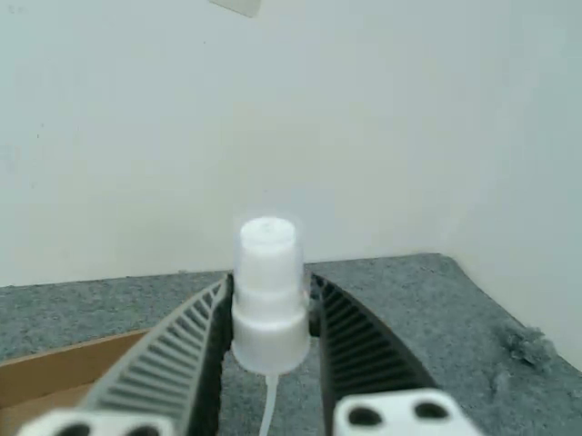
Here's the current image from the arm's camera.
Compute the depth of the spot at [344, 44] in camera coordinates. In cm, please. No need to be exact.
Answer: 50
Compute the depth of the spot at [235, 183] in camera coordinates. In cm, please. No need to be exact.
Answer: 54
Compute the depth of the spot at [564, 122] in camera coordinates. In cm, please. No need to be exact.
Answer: 65
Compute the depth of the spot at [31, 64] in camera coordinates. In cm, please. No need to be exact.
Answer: 37
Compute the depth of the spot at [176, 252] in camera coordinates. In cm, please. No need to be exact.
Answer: 56
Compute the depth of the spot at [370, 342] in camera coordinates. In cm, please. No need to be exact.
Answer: 10
